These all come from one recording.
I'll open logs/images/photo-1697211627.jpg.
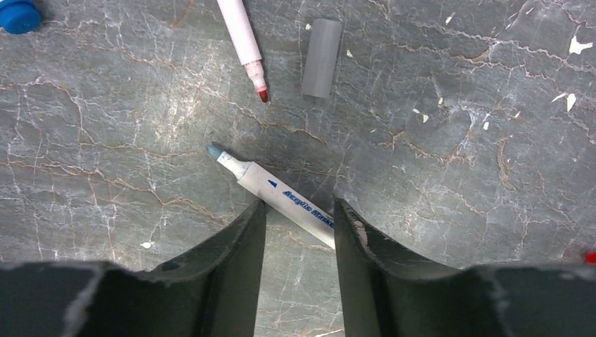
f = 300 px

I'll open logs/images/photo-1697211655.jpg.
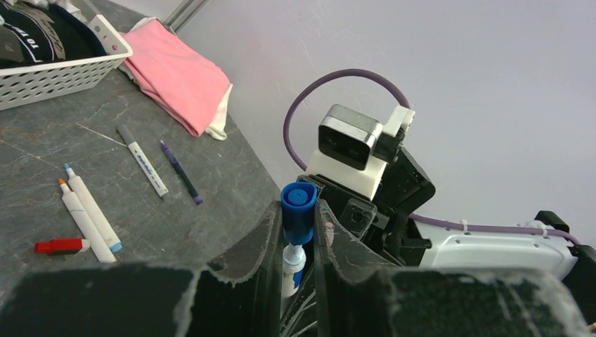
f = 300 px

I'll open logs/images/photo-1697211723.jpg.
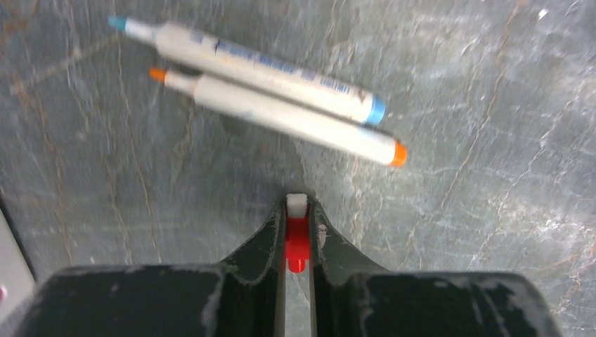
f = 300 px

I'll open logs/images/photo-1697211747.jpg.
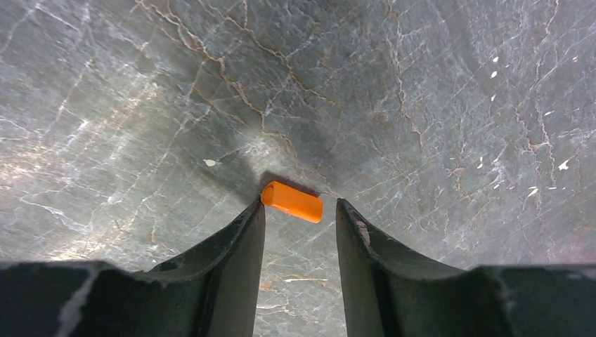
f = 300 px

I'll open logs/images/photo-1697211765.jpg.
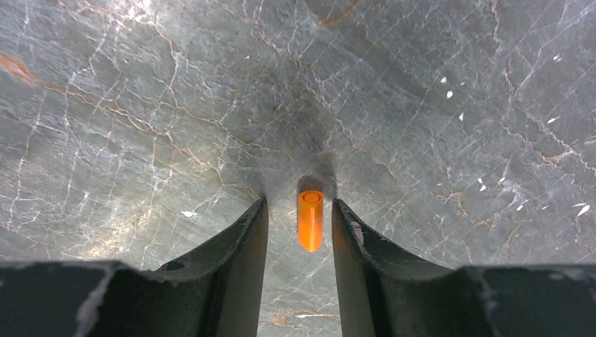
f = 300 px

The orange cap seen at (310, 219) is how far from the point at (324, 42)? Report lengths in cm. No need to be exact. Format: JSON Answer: {"answer_cm": 8}
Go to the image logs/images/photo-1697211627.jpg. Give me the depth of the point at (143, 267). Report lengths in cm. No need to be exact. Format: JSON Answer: {"answer_cm": 16}
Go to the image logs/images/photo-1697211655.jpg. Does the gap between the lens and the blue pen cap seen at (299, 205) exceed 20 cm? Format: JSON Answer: {"answer": false}
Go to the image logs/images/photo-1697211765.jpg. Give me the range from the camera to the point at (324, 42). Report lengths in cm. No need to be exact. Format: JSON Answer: {"answer_cm": 11}
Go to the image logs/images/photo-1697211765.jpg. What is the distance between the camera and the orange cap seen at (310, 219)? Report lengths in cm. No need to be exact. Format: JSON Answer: {"answer_cm": 15}
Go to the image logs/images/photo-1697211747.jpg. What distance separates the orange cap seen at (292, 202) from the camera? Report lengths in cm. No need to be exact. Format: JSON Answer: {"answer_cm": 15}
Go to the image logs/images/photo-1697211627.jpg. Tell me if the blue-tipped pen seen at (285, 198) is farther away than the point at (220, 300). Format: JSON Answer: {"answer": true}
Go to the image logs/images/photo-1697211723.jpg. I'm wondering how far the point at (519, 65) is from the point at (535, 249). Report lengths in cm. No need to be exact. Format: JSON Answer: {"answer_cm": 10}
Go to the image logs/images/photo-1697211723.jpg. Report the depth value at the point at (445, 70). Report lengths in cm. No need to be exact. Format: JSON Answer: {"answer_cm": 13}
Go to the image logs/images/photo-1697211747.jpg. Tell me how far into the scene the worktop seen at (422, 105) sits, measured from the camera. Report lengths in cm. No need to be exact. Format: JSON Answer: {"answer_cm": 14}
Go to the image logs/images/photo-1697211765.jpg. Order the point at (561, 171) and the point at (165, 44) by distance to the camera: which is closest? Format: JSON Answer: {"answer": "point at (165, 44)"}
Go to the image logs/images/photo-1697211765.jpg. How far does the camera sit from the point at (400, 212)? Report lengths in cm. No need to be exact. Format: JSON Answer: {"answer_cm": 16}
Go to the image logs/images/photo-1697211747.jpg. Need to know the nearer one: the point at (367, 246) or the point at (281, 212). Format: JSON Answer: {"answer": "point at (367, 246)"}
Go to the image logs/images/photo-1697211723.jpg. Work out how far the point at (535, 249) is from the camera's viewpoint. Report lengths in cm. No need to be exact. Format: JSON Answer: {"answer_cm": 16}
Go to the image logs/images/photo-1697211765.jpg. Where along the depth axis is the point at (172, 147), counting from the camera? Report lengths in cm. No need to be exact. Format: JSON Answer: {"answer_cm": 13}
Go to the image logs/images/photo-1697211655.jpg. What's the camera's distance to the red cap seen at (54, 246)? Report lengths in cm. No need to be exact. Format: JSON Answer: {"answer_cm": 27}
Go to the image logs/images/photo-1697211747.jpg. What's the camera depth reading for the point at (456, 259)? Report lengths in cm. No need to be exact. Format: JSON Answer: {"answer_cm": 25}
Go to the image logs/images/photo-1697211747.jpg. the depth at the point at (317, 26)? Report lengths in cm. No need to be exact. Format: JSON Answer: {"answer_cm": 10}
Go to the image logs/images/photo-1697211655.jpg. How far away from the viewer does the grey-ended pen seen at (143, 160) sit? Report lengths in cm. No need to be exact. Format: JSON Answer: {"answer_cm": 42}
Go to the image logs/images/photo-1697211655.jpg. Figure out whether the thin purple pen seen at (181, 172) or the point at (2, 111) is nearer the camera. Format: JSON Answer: {"answer": "point at (2, 111)"}
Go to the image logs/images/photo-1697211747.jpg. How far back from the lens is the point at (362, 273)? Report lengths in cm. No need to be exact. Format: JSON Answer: {"answer_cm": 8}
